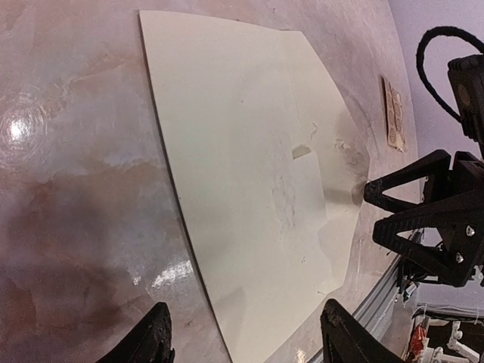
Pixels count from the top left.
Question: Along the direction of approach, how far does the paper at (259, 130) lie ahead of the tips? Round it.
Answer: 0.09 metres

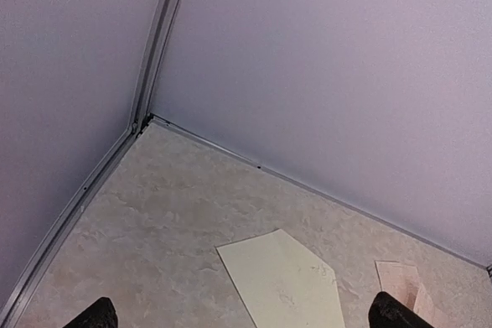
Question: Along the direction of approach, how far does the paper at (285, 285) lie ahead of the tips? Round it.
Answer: 0.24 metres

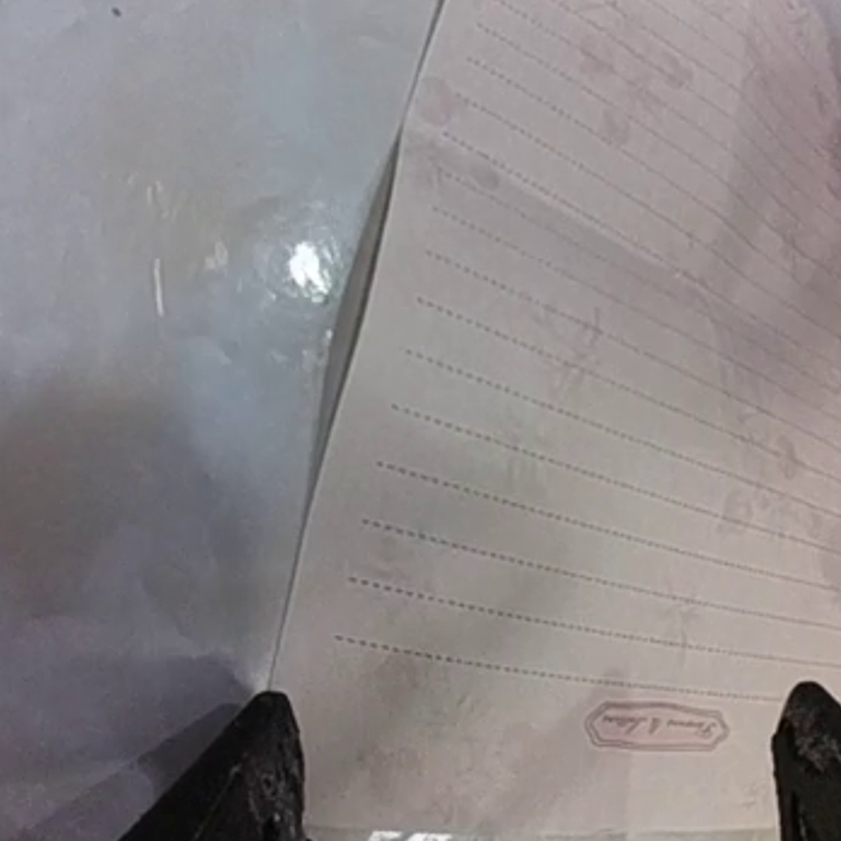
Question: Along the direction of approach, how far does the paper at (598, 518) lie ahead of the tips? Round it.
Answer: 0.05 metres

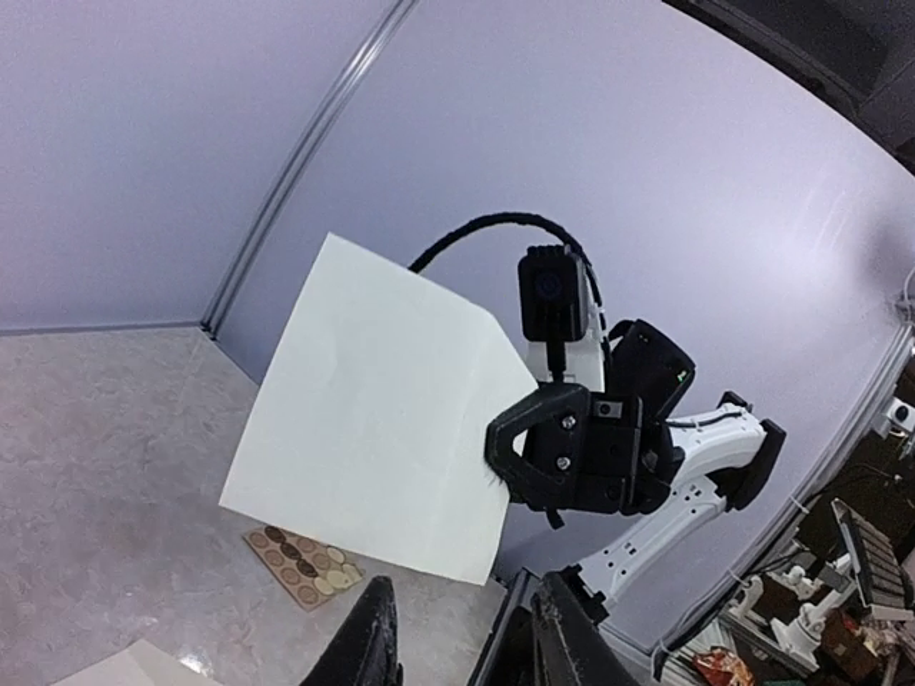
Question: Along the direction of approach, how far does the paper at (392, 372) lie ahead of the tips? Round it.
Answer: 0.09 metres

